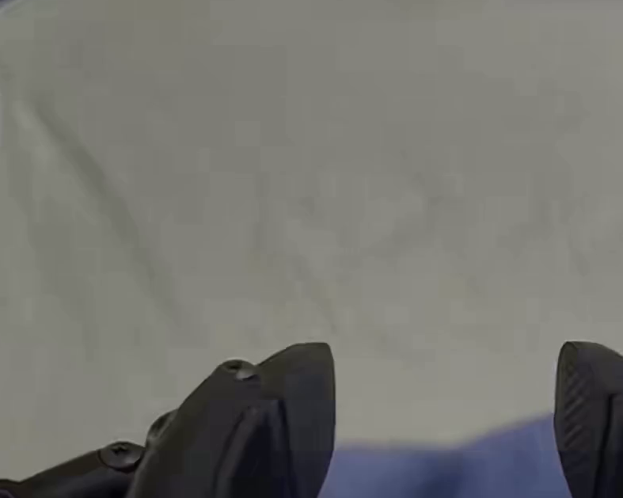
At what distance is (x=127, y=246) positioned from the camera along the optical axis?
0.948 ft

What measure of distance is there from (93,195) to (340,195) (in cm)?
18.6

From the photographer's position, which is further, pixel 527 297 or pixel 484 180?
pixel 484 180

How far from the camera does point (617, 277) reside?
9.21 inches

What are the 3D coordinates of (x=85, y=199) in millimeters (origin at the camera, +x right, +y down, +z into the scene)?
(-172, -28, 320)

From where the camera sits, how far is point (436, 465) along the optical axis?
0.616 ft

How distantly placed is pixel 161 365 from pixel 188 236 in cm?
8.9

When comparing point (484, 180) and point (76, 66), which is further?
point (76, 66)

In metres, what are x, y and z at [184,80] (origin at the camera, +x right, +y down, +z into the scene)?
(-0.136, -0.161, 0.431)

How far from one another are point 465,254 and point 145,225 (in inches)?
8.26

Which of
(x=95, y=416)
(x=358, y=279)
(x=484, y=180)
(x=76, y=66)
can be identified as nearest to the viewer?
(x=95, y=416)

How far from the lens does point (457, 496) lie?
17.7 centimetres

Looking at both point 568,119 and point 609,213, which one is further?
point 568,119

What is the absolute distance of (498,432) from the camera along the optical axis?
19.2 centimetres

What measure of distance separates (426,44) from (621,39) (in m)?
0.309

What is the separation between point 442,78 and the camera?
40.6 centimetres

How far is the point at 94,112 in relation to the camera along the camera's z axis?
1.317 feet

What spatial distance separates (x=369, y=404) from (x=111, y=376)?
0.135 m

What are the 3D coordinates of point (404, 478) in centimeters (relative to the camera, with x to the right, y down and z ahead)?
(3.5, 10.4, 18.7)

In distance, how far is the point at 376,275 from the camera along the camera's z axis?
0.260 m

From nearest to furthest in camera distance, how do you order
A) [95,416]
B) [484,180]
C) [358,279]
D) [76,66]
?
[95,416] < [358,279] < [484,180] < [76,66]

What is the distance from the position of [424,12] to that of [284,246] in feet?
1.453

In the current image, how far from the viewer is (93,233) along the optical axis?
0.298 meters
